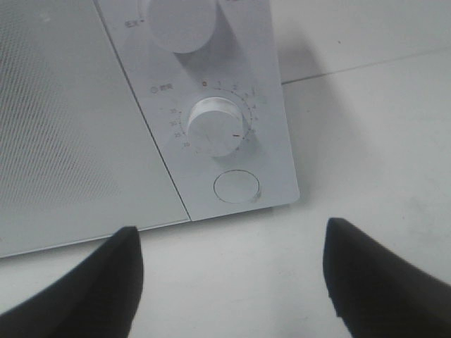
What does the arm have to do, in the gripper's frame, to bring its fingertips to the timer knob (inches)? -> 0.1 left / 0.4 up / 4.5 forward
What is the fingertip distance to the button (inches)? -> 6.1
